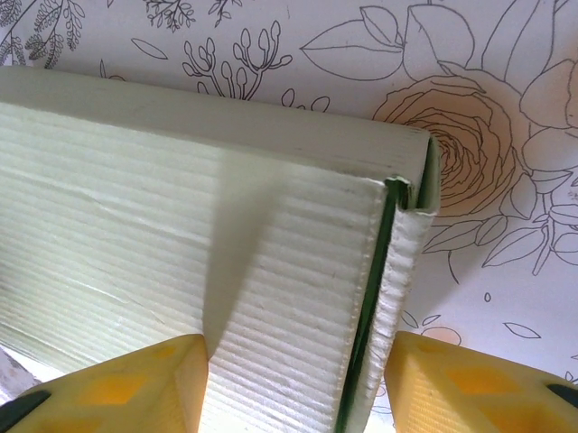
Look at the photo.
camera-nearest of the spot at column 23, row 239 and the spot at column 379, row 23: spot at column 379, row 23
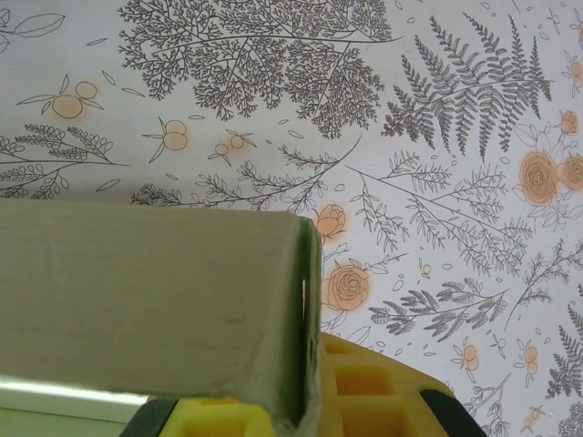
camera-nearest of the spot at column 552, row 404 and the spot at column 148, row 98: spot at column 148, row 98
